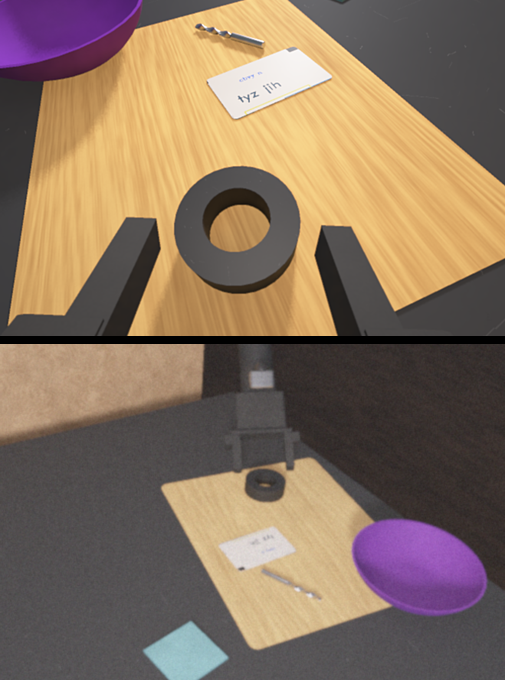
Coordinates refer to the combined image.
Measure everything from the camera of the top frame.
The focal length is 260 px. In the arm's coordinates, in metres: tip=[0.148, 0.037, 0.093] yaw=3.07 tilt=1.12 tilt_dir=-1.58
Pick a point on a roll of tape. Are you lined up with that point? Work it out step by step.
Roll of tape: pixel (223, 197)
Where the gripper would land if lowered vertically: (244, 254)
Error right in the image ≈ -0.011 m
Error up in the image ≈ 0.025 m
Image right, in the arm's axes = (cos(yaw), sin(yaw)) = (cos(3.07), sin(3.07)) = (-0.997, 0.072)
Image up, in the arm's axes = (-sin(yaw), cos(yaw)) = (-0.072, -0.997)
Move = error right · image right + error up · image up = -0.011 · (-0.997, 0.072) + 0.025 · (-0.072, -0.997) = (0.009, -0.026) m
New position = tip + move = (0.148, 0.037) + (0.009, -0.026) = (0.157, 0.011) m
Distance to move = √(0.009² + (-0.026)²) = 0.028 m
Lined up (within 0.02 m)? 0.028 ≥ 0.02, so no
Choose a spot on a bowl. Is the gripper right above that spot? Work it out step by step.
Bowl: pixel (50, 30)
Where the gripper would land if lowered vertically: (244, 254)
Error right in the image ≈ -0.209 m
Error up in the image ≈ 0.228 m
Image right, in the arm's axes = (cos(yaw), sin(yaw)) = (cos(3.07), sin(3.07)) = (-0.997, 0.072)
Image up, in the arm's axes = (-sin(yaw), cos(yaw)) = (-0.072, -0.997)
Move = error right · image right + error up · image up = -0.209 · (-0.997, 0.072) + 0.228 · (-0.072, -0.997) = (0.192, -0.242) m
New position = tip + move = (0.148, 0.037) + (0.192, -0.242) = (0.340, -0.205) m
Distance to move = √(0.192² + (-0.242)²) = 0.309 m
Lined up (within 0.02 m)? 0.309 ≥ 0.02, so no
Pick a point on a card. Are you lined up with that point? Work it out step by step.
Card: pixel (266, 81)
Where the gripper would land if lowered vertically: (244, 254)
Error right in the image ≈ 0.014 m
Error up in the image ≈ 0.135 m
Image right, in the arm's axes = (cos(yaw), sin(yaw)) = (cos(3.07), sin(3.07)) = (-0.997, 0.072)
Image up, in the arm's axes = (-sin(yaw), cos(yaw)) = (-0.072, -0.997)
Move = error right · image right + error up · image up = 0.014 · (-0.997, 0.072) + 0.135 · (-0.072, -0.997) = (-0.024, -0.134) m
New position = tip + move = (0.148, 0.037) + (-0.024, -0.134) = (0.124, -0.097) m
Distance to move = √((-0.024)² + (-0.134)²) = 0.136 m
Lined up (within 0.02 m)? 0.136 ≥ 0.02, so no
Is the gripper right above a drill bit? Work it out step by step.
Drill bit: pixel (233, 35)
Where the gripper would land if lowered vertically: (244, 254)
Error right in the image ≈ -0.015 m
Error up in the image ≈ 0.198 m
Image right, in the arm's axes = (cos(yaw), sin(yaw)) = (cos(3.07), sin(3.07)) = (-0.997, 0.072)
Image up, in the arm's axes = (-sin(yaw), cos(yaw)) = (-0.072, -0.997)
Move = error right · image right + error up · image up = -0.015 · (-0.997, 0.072) + 0.198 · (-0.072, -0.997) = (0.001, -0.198) m
New position = tip + move = (0.148, 0.037) + (0.001, -0.198) = (0.149, -0.161) m
Distance to move = √(0.001² + (-0.198)²) = 0.198 m
Lined up (within 0.02 m)? 0.198 ≥ 0.02, so no
